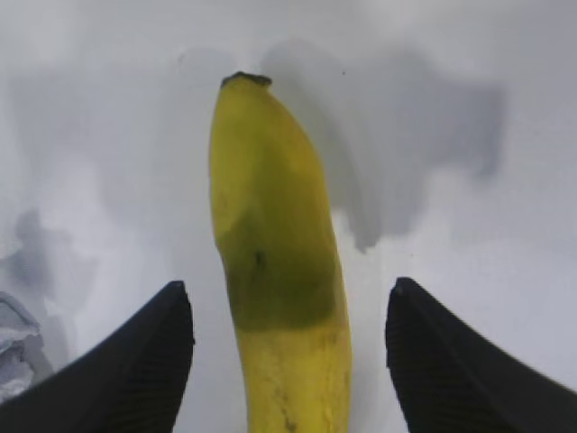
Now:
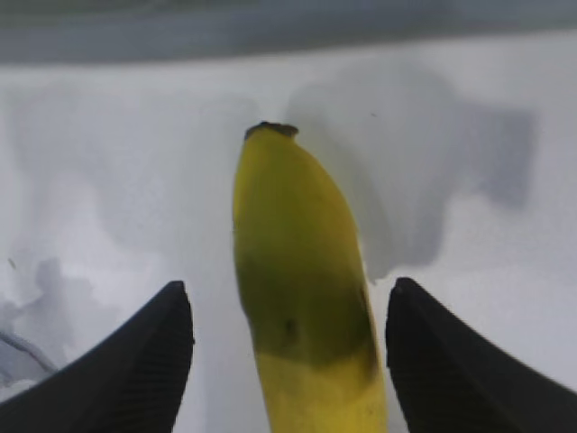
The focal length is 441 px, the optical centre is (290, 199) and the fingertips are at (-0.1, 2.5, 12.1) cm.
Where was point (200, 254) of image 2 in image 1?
[179, 212]
